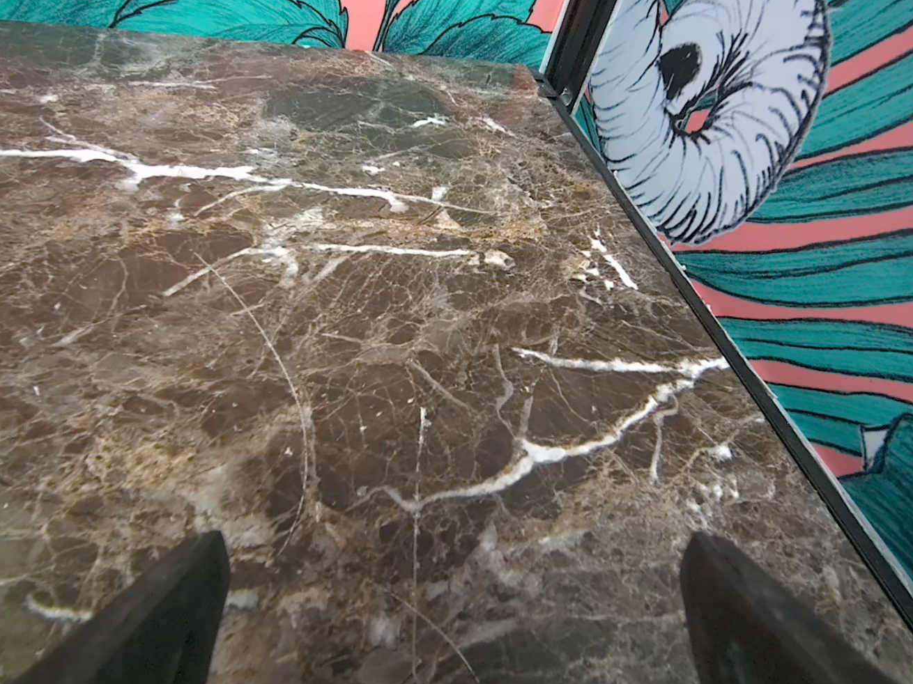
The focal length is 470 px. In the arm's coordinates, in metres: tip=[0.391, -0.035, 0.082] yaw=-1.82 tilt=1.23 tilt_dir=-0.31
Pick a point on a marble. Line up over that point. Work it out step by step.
Marble: at (282, 292)
Where the gripper would land: (406, 636)
Offset right in the image ≈ -0.065 m
Offset up in the image ≈ 0.120 m
Image right, in the arm's axes = (cos(yaw), sin(yaw)) = (cos(-1.82), sin(-1.82)) = (-0.247, -0.969)
Image up, in the arm's axes = (-sin(yaw), cos(yaw)) = (0.969, -0.247)
Move = offset right × image right + offset up × image up = -0.065 × (-0.247, -0.969) + 0.120 × (0.969, -0.247) = (0.132, 0.033) m
Goal = tip + move = (0.391, -0.035) + (0.132, 0.033) = (0.523, -0.002) m
Distance to move = √(0.132² + 0.033²) = 0.136 m
Lined up before moving (within 0.02 m)? 0.136 ≥ 0.02, so no
